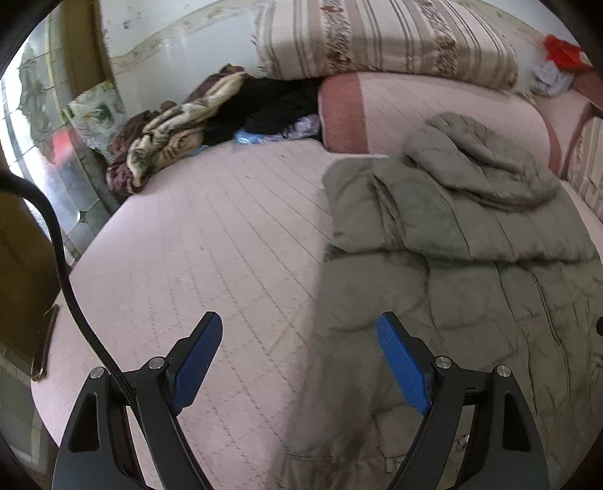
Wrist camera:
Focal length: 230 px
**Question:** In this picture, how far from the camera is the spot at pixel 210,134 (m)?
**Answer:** About 0.618 m

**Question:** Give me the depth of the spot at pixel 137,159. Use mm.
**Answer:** About 476 mm

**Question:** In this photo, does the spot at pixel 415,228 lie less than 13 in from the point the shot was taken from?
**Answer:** Yes

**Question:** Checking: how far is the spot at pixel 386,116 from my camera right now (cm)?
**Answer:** About 45.5 cm

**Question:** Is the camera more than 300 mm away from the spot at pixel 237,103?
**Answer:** Yes

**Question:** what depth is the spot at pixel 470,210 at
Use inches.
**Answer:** About 8.0 in

